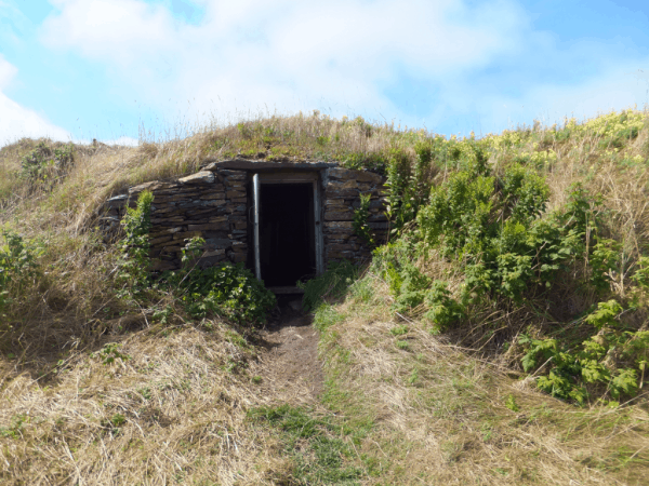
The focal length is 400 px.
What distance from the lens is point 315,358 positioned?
509 centimetres

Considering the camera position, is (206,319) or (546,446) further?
(206,319)

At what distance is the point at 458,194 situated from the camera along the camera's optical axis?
196 inches

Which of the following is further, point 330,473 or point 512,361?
point 512,361

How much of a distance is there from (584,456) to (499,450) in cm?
63

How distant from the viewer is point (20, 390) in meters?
4.03

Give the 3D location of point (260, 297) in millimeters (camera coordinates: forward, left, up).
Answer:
(6141, 984, -835)

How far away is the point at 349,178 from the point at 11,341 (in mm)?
5159

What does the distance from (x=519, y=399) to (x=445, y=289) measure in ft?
4.18

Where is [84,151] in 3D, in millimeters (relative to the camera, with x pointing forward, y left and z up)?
(9984, 5955, 2272)

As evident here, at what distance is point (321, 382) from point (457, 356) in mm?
1531

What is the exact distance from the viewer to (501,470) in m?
3.20

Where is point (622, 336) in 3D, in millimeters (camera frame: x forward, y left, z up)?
(4016, -2979, -935)

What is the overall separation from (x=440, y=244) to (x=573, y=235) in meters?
1.50

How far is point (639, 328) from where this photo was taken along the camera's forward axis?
4.23 meters

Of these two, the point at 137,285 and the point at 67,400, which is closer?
the point at 67,400

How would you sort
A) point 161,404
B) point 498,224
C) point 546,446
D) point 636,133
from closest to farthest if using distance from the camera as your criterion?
point 546,446 → point 161,404 → point 498,224 → point 636,133

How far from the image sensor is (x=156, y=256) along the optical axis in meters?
6.20

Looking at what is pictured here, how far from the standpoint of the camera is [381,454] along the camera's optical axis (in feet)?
11.5

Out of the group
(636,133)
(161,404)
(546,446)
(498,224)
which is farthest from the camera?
(636,133)

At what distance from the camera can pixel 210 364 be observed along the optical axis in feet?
15.1

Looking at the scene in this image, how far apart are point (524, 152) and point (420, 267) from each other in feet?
10.3

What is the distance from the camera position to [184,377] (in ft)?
14.2
